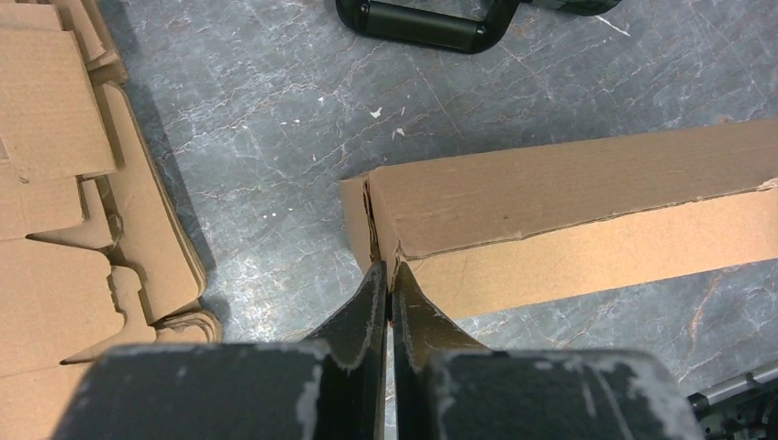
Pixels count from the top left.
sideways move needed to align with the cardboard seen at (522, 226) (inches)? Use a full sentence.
The lateral move that lines the hand up with the cardboard seen at (522, 226) is 1.9 in to the right.
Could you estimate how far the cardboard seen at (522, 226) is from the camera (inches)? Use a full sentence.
In this image, the depth of the cardboard seen at (522, 226) is roughly 5.8 in.
